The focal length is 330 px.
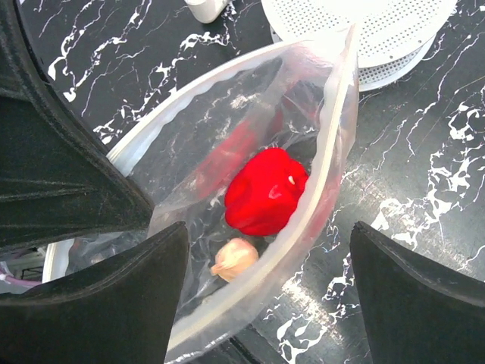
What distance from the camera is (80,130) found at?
137mm

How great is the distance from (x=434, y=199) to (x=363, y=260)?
0.886 ft

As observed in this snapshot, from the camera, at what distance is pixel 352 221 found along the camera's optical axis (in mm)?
358

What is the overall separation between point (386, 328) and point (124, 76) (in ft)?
1.463

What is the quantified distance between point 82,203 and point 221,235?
0.256m

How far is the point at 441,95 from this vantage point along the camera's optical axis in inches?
13.69

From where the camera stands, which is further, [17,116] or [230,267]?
[230,267]

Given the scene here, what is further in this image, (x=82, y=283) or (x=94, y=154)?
(x=94, y=154)

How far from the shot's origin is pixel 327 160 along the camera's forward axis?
0.157m

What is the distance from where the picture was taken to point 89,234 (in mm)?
153

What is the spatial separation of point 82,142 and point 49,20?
1.536 feet

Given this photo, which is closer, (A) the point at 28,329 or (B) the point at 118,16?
(A) the point at 28,329

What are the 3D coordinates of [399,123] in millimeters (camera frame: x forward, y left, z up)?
(356, -177, 66)

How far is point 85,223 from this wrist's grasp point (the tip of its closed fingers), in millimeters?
81

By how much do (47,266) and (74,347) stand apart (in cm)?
10.4

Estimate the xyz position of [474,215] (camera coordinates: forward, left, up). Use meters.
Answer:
(0.327, -0.248, -0.036)

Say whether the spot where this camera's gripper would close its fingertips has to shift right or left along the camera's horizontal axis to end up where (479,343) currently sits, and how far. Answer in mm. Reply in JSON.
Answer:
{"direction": "right", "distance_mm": 30}

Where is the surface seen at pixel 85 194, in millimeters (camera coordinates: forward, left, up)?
(145, 66, -5)

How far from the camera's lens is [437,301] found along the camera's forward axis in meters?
0.067

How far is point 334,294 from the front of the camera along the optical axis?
0.355 metres

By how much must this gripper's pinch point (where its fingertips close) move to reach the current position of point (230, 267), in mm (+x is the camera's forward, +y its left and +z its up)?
(188, 23, -66)

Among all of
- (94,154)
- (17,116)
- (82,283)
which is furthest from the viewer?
(94,154)

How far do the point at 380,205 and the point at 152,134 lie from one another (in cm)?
28.2

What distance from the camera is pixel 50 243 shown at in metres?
0.142

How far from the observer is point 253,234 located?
1.147 feet

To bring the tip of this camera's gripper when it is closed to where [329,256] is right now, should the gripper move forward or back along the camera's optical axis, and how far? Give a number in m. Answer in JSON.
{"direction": "forward", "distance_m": 0.212}

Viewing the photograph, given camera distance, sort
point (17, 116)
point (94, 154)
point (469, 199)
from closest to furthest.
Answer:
1. point (17, 116)
2. point (94, 154)
3. point (469, 199)
